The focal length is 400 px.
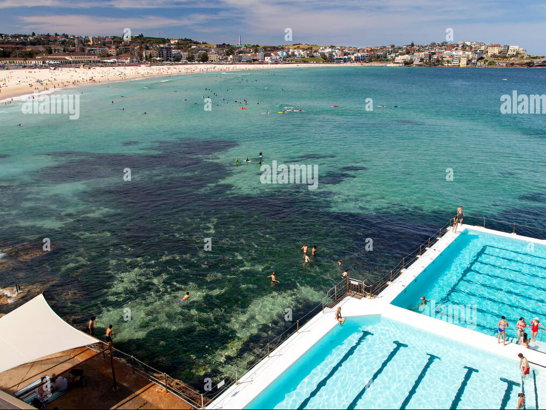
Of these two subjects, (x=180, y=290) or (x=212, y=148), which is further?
(x=212, y=148)

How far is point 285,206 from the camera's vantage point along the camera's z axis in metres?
36.3

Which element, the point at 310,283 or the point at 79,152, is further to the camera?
the point at 79,152

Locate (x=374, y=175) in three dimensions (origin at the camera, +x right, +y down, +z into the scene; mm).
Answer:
(11641, -3408, 45620)

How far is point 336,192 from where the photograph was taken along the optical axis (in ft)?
131

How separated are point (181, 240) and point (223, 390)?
15.1 metres

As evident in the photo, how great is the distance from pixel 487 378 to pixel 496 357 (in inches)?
52.1

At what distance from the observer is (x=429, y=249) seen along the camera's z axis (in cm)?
2717

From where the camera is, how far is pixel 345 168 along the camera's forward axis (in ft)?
158

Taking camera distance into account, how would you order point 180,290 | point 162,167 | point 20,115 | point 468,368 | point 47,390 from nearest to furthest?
point 47,390, point 468,368, point 180,290, point 162,167, point 20,115

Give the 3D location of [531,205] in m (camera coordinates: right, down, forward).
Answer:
(23.84, 0.02, 36.28)

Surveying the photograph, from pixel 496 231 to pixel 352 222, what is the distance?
35.3 feet

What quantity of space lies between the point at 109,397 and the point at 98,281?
35.8 ft

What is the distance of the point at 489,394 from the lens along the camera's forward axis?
16.7m

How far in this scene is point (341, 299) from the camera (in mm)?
22210

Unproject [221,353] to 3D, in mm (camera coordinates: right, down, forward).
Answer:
(-2418, 7050, 19389)

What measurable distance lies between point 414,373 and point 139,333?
13357 millimetres

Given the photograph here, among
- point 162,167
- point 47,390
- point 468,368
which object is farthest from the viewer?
point 162,167

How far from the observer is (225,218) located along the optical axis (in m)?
33.9

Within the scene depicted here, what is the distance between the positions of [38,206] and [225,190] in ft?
53.9

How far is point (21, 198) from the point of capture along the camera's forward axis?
38.2 meters

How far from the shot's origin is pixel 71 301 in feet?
76.3

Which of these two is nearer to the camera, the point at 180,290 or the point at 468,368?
the point at 468,368
